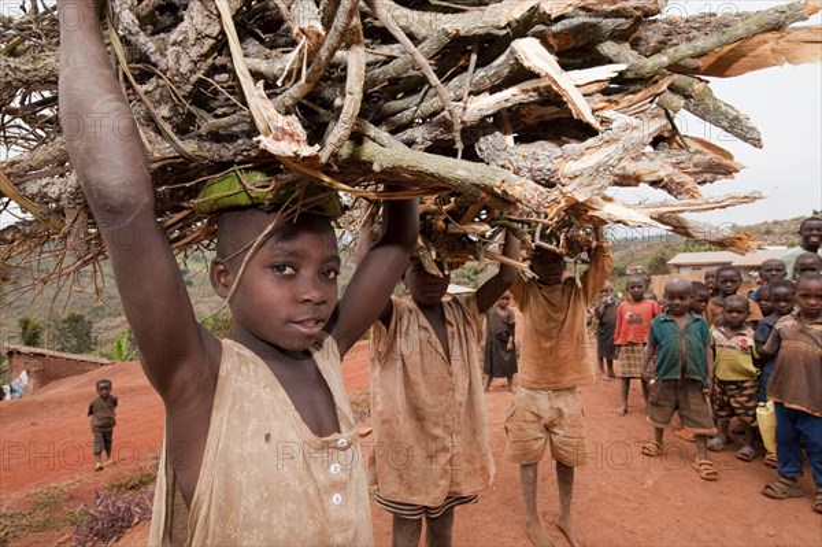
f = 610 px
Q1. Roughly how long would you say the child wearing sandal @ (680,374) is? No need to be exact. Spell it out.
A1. one hundred twenty centimetres

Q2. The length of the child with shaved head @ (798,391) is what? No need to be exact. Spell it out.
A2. one hundred eleven centimetres

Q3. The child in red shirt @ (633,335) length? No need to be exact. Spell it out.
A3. one hundred twelve centimetres

